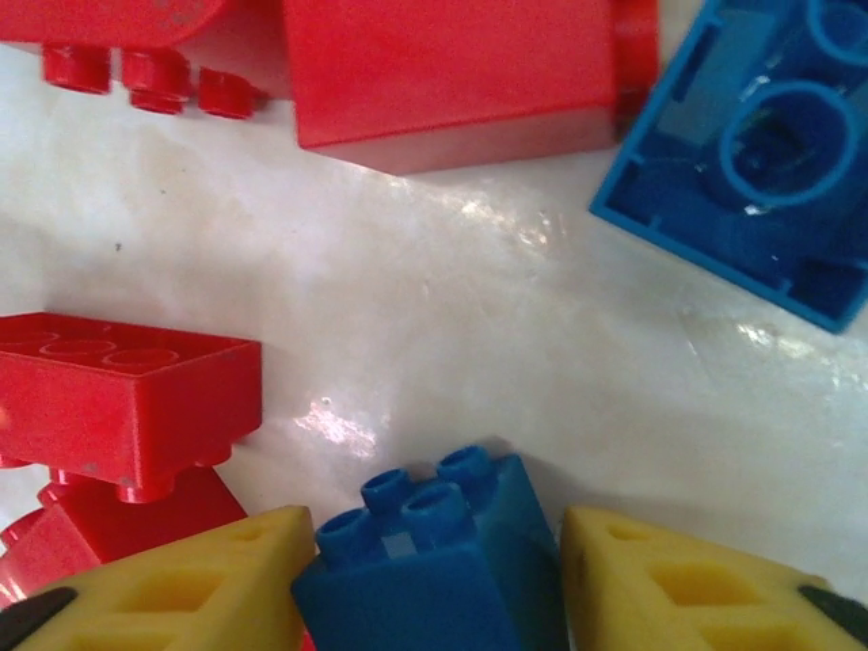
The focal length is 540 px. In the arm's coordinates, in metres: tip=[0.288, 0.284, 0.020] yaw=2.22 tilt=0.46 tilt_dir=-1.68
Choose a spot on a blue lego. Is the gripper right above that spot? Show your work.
Blue lego: at (444, 566)
Going straight down, the gripper lands at: (437, 532)
Error right in the image ≈ 0.008 m
Error up in the image ≈ 0.008 m, after correcting for the viewing angle (in raw pixels, the point is below the landing spot)
Image right, in the arm's axes = (cos(yaw), sin(yaw)) = (cos(2.22), sin(2.22)) = (-0.605, 0.797)
Image up, in the arm's axes = (-sin(yaw), cos(yaw)) = (-0.797, -0.605)
Move = error right × image right + error up × image up = 0.008 × (-0.605, 0.797) + 0.008 × (-0.797, -0.605) = (-0.011, 0.002) m
Target = tip + move = (0.288, 0.284) + (-0.011, 0.002) = (0.277, 0.286) m
Distance to move = √((-0.011)² + 0.002²) = 0.011 m
Lined up (within 0.02 m)? 0.011 < 0.02, so yes
